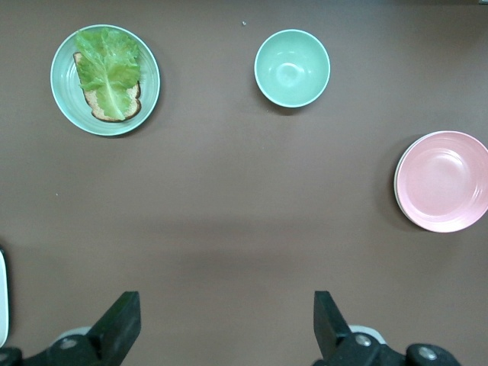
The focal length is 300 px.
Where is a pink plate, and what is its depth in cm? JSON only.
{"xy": [442, 182], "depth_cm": 58.8}
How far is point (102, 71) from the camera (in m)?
0.531
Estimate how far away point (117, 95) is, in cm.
53.7
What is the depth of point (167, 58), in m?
0.563
